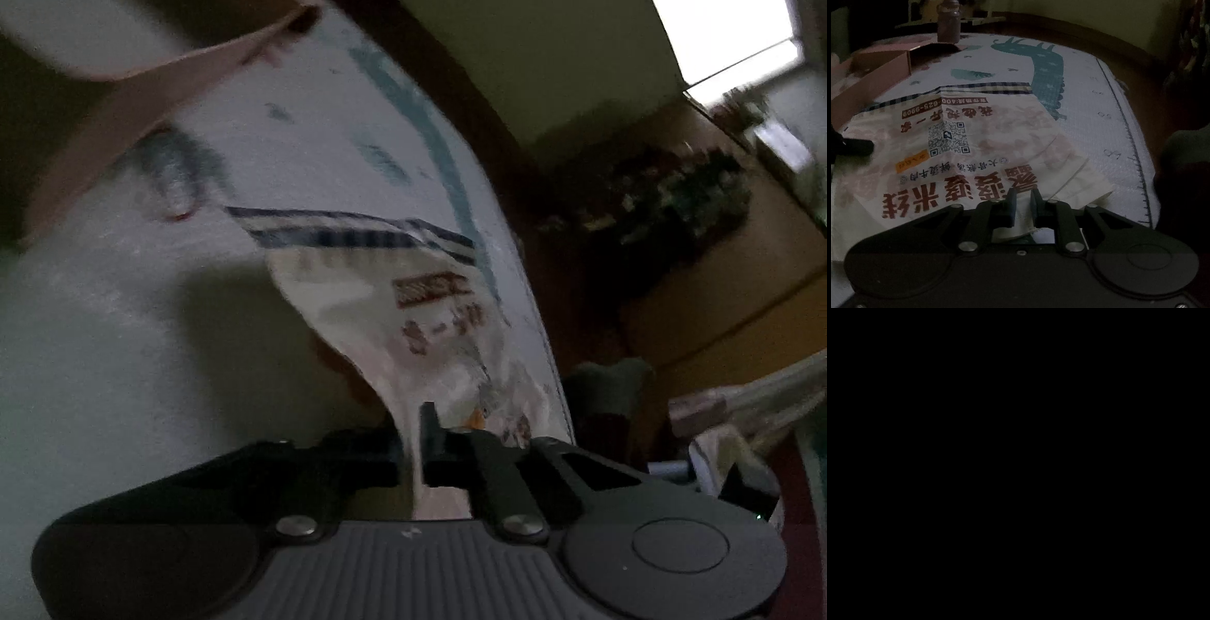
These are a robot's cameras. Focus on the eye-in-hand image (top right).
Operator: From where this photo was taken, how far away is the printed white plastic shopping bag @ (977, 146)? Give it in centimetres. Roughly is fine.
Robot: 20 cm, roughly.
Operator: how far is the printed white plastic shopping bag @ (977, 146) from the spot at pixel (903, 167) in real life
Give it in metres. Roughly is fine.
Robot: 0.09 m or so.
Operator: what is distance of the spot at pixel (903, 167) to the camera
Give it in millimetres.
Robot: I'd say 164 mm.
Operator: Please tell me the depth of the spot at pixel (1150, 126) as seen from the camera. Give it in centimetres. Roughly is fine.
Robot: 32 cm.
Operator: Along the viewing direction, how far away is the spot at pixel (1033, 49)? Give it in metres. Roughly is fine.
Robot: Around 0.56 m.
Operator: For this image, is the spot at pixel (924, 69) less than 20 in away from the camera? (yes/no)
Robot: yes
